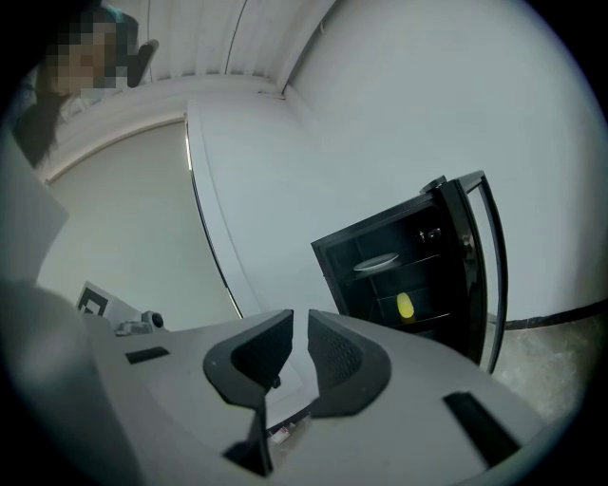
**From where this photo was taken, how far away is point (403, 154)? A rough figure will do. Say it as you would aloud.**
sixty-eight centimetres

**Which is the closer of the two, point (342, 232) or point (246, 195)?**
point (342, 232)

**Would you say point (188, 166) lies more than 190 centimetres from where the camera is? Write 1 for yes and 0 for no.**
0

